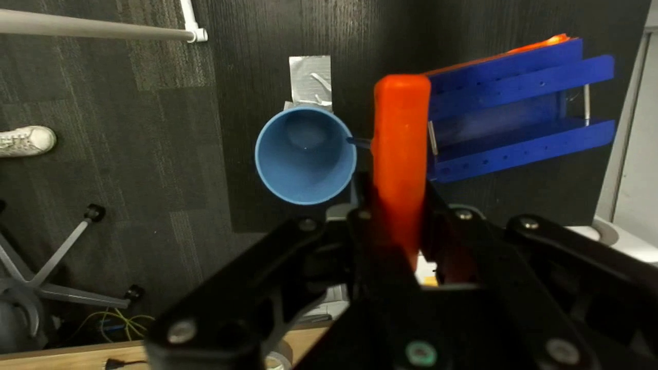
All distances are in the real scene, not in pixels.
<question>Tell me the distance between the spot at pixel (247, 60) and the spot at pixel (195, 321).</question>
<answer>approximately 15.9 inches</answer>
<question>Give me the range from the camera to the spot at pixel (582, 109).</question>
<answer>approximately 17.6 inches</answer>
<question>Estimate the camera's range to the spot at pixel (330, 181).</question>
<answer>approximately 15.3 inches</answer>
